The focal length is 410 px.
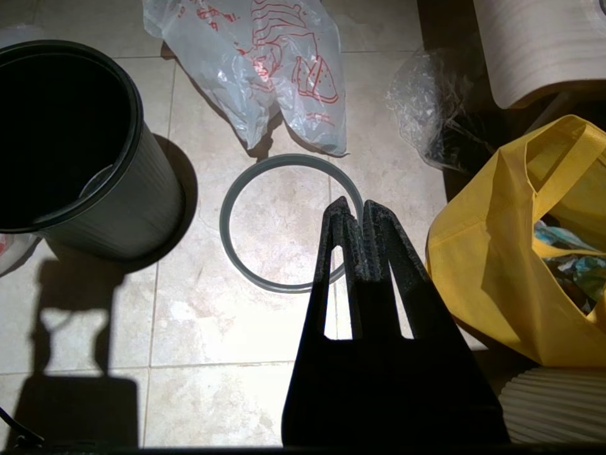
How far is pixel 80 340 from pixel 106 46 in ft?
1.918

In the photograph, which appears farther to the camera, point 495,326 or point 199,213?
point 199,213

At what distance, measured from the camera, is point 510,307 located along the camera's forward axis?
0.551m

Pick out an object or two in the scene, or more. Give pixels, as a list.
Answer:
- ring (237, 188)

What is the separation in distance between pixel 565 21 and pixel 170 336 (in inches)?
26.77

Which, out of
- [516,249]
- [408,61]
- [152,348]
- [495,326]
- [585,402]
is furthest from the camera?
[408,61]

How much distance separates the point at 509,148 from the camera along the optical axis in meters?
0.430

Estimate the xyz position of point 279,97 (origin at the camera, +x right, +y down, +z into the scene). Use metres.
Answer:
(-0.040, -0.227, 0.716)

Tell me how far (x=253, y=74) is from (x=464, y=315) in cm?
52.6

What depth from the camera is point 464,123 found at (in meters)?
0.712

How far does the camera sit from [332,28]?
0.772m

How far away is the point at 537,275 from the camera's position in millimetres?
422

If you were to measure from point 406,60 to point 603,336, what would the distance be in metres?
0.653

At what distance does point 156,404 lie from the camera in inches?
25.88

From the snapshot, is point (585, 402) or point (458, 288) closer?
point (585, 402)

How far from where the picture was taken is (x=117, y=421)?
0.652m

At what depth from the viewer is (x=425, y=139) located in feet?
2.506

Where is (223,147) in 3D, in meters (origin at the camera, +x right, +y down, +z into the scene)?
(-0.151, -0.151, 0.785)
